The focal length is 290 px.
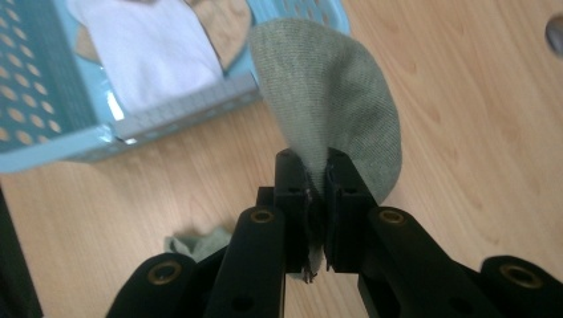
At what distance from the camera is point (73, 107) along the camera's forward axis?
0.226 meters

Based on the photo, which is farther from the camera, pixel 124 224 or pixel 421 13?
pixel 421 13

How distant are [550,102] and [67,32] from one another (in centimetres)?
44.0

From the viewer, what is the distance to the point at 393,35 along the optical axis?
0.876 feet

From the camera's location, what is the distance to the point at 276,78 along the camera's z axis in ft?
0.249

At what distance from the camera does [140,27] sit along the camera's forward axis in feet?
0.707

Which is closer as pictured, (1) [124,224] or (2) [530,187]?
(1) [124,224]

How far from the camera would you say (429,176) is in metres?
0.254

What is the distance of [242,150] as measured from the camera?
238 millimetres

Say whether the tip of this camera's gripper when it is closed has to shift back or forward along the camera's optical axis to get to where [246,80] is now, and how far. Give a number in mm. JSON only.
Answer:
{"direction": "forward", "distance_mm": 48}

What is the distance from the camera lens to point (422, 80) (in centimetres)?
26.5

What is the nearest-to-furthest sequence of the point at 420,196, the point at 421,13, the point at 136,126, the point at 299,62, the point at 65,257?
the point at 299,62 → the point at 136,126 → the point at 65,257 → the point at 420,196 → the point at 421,13

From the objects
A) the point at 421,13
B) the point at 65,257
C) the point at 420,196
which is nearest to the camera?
the point at 65,257

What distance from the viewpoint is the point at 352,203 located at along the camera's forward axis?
7.4 centimetres

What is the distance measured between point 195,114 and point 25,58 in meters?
0.148

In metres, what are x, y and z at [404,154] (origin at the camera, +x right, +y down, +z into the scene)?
(0.109, -0.004, 0.254)

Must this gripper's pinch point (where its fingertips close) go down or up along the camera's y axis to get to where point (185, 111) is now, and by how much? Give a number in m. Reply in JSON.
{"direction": "up", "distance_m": 0.032}

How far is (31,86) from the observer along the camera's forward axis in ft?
0.643

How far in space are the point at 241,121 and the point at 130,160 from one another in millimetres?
93

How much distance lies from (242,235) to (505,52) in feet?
1.099

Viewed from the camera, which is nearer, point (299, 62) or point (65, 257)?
point (299, 62)

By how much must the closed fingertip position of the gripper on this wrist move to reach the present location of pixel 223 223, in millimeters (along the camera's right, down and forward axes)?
(-54, 45, 117)

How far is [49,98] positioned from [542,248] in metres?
0.428

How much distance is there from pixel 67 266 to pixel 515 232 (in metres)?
0.374

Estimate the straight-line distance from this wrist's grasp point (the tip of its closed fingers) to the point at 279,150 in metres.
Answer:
0.131

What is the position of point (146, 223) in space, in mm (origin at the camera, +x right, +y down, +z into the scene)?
(-104, 50, 223)

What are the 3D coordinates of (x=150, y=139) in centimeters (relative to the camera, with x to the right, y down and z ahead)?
(-10.3, -1.5, 22.7)
